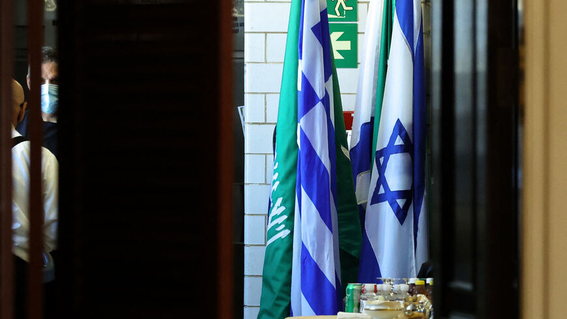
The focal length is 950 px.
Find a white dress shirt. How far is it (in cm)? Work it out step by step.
Position in the image: (25, 199)
Edges: (13, 126), (29, 259)
Size in the image = √((29 - 13)² + (259 - 126)²) = 134 px
Physical size ≈ 41.3 cm
Depth = focal length · physical size / size in the image = 950 · 41.3 / 134 = 292.8 cm
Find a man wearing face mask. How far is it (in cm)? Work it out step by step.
Position in the image: (47, 100)
Edges: (44, 147), (49, 46)
Size in the image = √((49 - 44)² + (147 - 46)²) = 101 px
Physical size ≈ 31.4 cm
Depth = focal length · physical size / size in the image = 950 · 31.4 / 101 = 295.3 cm
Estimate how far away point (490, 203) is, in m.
3.432
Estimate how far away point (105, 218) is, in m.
2.845
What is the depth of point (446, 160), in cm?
362.7
